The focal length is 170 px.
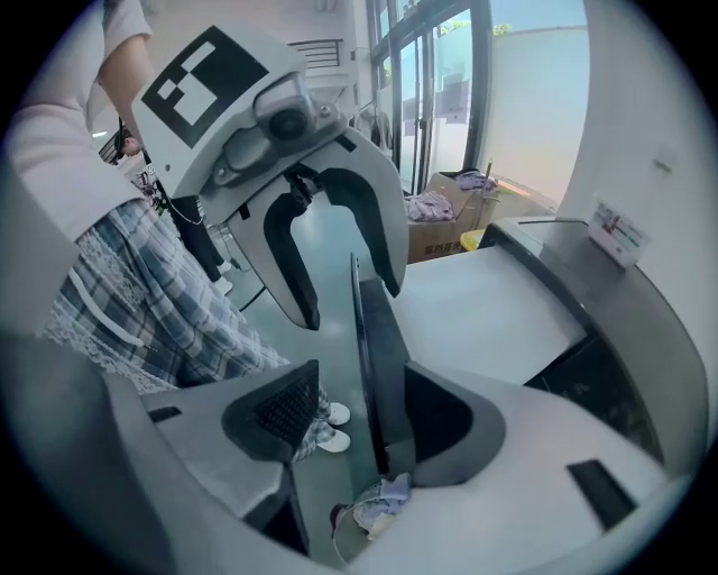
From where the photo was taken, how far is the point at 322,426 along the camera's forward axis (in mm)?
596

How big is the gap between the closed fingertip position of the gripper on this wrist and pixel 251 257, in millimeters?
103

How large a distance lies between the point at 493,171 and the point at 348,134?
1.809m

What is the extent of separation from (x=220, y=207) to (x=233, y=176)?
0.027 meters

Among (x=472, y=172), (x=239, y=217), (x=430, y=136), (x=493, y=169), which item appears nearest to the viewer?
(x=239, y=217)

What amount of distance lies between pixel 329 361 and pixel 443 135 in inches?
100.30

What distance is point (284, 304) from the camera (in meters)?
0.118

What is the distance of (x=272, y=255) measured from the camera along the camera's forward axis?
0.114 metres

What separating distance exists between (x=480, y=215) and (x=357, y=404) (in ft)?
4.578

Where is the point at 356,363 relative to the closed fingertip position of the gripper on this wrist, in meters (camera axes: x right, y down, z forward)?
(-0.025, 0.424, 0.831)

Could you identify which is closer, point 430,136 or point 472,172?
point 472,172

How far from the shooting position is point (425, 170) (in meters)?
2.035

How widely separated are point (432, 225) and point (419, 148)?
1.840 m

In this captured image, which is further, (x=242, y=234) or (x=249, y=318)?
(x=249, y=318)

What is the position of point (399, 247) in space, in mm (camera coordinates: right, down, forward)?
(27, -25, 118)

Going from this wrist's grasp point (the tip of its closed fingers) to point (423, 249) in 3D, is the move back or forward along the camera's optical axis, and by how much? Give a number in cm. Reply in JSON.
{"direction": "forward", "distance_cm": 102.0}

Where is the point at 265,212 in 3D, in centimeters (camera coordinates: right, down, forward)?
(-7.0, -5.0, 10.8)

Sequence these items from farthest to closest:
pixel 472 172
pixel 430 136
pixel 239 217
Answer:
pixel 430 136
pixel 472 172
pixel 239 217

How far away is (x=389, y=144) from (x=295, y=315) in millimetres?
3495

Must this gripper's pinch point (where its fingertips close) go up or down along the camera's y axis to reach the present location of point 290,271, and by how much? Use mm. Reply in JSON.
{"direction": "up", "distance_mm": 61}

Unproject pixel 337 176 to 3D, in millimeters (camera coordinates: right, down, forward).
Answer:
(-18, -78, 113)

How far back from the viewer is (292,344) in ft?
3.428

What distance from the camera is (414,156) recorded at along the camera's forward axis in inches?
83.56

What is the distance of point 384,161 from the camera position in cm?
10.7

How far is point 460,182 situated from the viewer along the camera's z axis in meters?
0.998

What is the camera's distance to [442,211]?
3.413 ft

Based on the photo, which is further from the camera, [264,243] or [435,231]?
[435,231]
